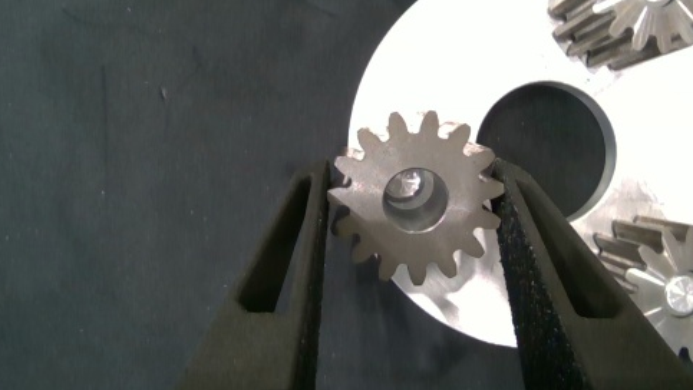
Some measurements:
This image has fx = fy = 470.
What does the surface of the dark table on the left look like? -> It is mostly plain and dark, with a few faint marks on it.
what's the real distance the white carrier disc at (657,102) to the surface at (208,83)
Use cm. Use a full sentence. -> The real-world distance between the white carrier disc at (657,102) and the surface at (208,83) is approximately 15.9 cm.
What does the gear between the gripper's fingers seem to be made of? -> It seems to be made of grey metal.
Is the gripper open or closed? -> It is partly open, with its fingers on either side of a gear.
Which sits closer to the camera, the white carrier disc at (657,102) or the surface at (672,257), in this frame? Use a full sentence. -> In the comparison between the white carrier disc at (657,102) and the surface at (672,257), the closer to the camera is the surface at (672,257).
